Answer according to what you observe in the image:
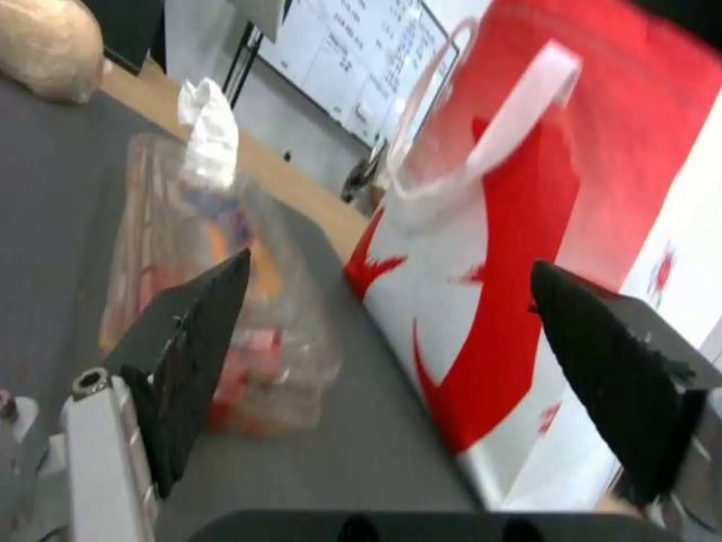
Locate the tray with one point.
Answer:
(272, 320)

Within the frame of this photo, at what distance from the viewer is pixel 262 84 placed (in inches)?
107.64

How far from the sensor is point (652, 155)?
0.722 ft

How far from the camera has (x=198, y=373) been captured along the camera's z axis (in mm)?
95

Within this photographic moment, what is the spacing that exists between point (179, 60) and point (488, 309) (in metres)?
2.77

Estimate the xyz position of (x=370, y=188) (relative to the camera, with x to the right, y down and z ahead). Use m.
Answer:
(0.054, -0.366, 2.154)

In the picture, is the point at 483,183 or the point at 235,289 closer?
the point at 235,289

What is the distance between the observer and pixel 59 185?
22.1 centimetres

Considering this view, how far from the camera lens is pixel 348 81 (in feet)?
9.36

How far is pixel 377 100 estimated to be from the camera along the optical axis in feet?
10.01

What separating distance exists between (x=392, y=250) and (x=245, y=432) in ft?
0.78

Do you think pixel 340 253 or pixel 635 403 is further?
pixel 340 253

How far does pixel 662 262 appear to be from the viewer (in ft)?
0.77

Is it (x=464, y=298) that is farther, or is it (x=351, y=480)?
(x=464, y=298)

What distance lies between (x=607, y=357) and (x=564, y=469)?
227 millimetres

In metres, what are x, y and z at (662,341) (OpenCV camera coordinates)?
(0.067, 0.012, 0.079)

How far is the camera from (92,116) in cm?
31.4

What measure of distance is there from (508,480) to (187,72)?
9.291 feet
